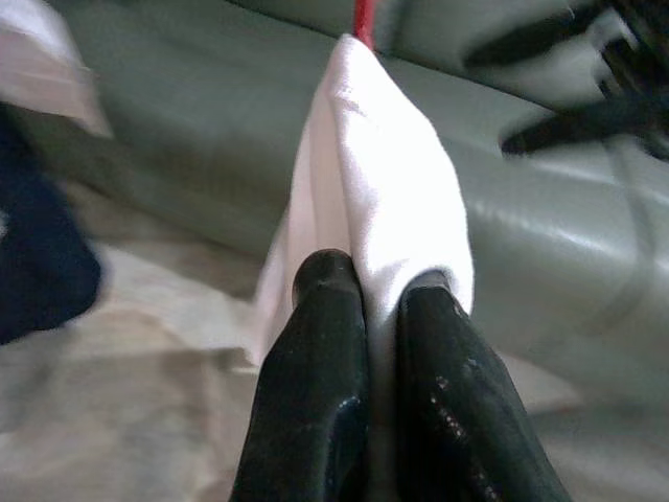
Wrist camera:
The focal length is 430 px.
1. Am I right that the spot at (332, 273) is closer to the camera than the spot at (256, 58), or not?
Yes
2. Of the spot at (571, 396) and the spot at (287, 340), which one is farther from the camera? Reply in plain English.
It's the spot at (571, 396).
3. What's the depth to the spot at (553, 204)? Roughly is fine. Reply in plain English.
Roughly 0.73 meters from the viewpoint.
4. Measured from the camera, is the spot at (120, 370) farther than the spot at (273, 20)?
No
